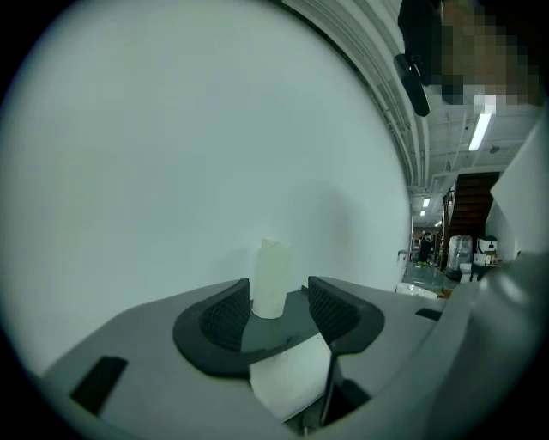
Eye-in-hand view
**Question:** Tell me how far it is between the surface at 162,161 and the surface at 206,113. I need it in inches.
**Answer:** Close to 3.4 inches.

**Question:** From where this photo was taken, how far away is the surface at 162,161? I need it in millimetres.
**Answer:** About 112 millimetres from the camera.

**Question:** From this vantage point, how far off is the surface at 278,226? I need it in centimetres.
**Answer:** Around 20.1 centimetres.

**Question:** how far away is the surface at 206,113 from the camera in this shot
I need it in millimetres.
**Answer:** It's roughly 132 millimetres from the lens.

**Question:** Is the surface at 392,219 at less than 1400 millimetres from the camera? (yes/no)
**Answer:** yes

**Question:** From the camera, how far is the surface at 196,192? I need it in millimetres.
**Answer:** The camera is 137 millimetres from the surface at 196,192.

